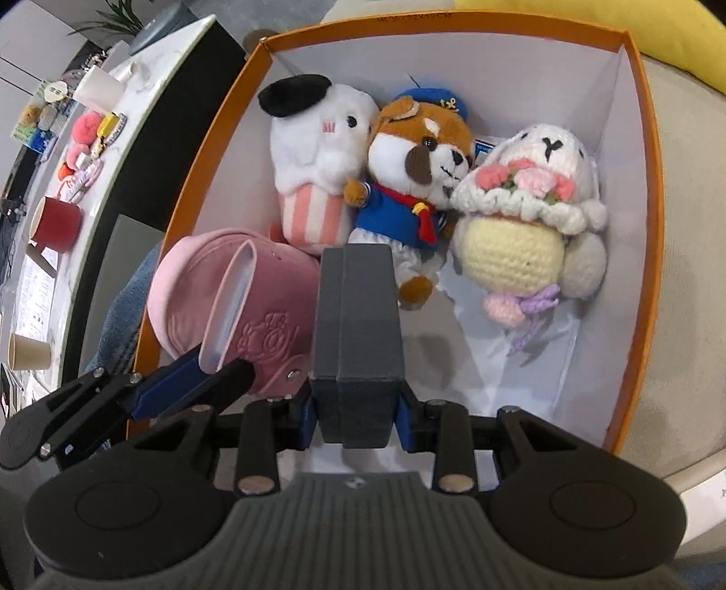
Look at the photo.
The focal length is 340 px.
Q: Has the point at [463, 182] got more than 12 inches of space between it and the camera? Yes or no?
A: no
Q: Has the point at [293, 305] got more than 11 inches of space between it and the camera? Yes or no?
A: no
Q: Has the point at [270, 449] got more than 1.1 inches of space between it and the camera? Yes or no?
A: yes
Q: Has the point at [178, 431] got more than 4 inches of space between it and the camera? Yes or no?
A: no
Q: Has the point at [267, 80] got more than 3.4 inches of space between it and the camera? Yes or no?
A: yes
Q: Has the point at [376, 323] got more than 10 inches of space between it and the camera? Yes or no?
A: no
